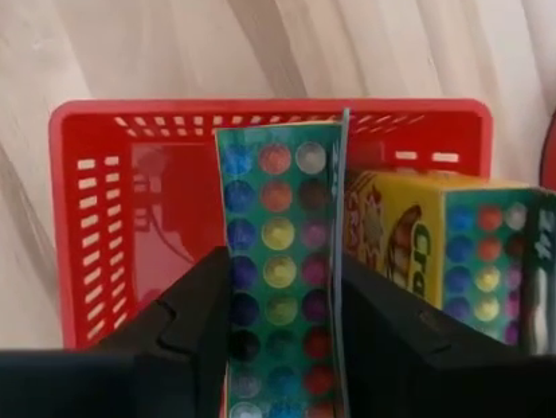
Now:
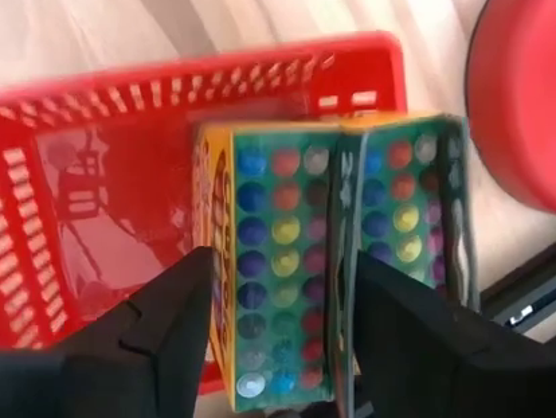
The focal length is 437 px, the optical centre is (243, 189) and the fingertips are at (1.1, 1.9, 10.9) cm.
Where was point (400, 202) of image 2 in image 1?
[485, 262]
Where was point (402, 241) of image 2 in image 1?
[480, 300]
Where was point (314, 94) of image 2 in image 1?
[392, 147]
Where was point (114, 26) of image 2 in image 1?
[217, 56]
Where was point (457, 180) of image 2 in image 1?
[544, 252]
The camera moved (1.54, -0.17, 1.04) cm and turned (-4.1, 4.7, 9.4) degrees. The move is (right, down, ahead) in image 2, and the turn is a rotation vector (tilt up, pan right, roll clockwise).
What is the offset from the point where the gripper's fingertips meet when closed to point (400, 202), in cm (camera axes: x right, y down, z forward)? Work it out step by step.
Match in image 1: (485, 262)
Lens distortion: small
Corrected for the turn = (485, 262) rotated by (4.1, -4.7, -9.4) degrees = (445, 192)
Disparity in x = 445 − 400 = 45 px
Pixels from centre = 445 − 243 = 202 px
Depth = (focal length × move right − pixels from centre × move ahead) / disparity = (437 × 1.54 − 202 × 1.04) / 45 = (672.98 − 210.08) / 45 = 462.9 / 45 = 10.3 cm
Right of the camera = (x − centre x) × depth / focal length = (400 − 243) × 10.3 / 437 = 3.7 cm
Down from the camera = (y − centre y) × depth / focal length = (202 − 189) × 10.3 / 437 = 0.3 cm
Offset = (right, down, depth) − fingertips = (3.7, 0.3, 10.3) − (1.1, 1.9, 10.9) = (2.6, -1.6, -0.6) cm
Between the fingers? maybe
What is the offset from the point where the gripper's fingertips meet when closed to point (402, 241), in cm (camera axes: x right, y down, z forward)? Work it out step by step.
Match in image 1: (480, 300)
Lens distortion: small
Corrected for the turn = (480, 300) rotated by (4.1, -4.7, -9.4) degrees = (445, 229)
Disparity in x = 445 − 402 = 43 px
Pixels from centre = 445 − 243 = 202 px
Depth = (focal length × move right − pixels from centre × move ahead) / disparity = (437 × 1.54 − 202 × 1.04) / 43 = (672.98 − 210.08) / 43 = 462.9 / 43 = 10.8 cm
Right of the camera = (x − centre x) × depth / focal length = (402 − 243) × 10.8 / 437 = 3.9 cm
Down from the camera = (y − centre y) × depth / focal length = (241 − 189) × 10.8 / 437 = 1.3 cm
Offset = (right, down, depth) − fingertips = (3.9, 1.3, 10.8) − (1.1, 1.9, 10.9) = (2.8, -0.6, -0.1) cm
Between the fingers? maybe
